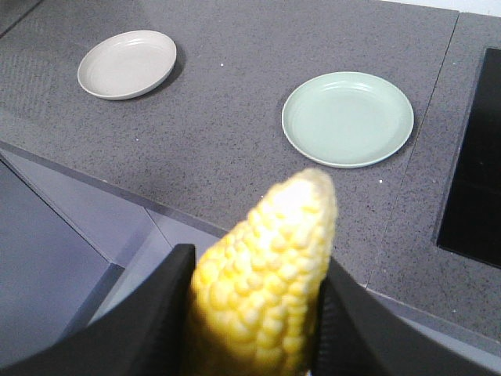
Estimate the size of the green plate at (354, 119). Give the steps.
Physical size ~ 19.3 cm
Endpoints: (282, 119), (413, 119)
Apparent size = 413 - 282 = 131 px
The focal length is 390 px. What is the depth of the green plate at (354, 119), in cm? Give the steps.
Distance from the camera = focal length * physical size / apparent size = 390 * 19.3 / 131 = 57.5 cm
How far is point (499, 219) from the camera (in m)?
0.485
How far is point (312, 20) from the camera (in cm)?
78.8
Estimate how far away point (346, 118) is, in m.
0.617
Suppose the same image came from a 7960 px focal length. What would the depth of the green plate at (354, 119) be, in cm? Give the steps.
Distance from the camera = focal length * physical size / apparent size = 7960 * 19.3 / 131 = 1172.7 cm
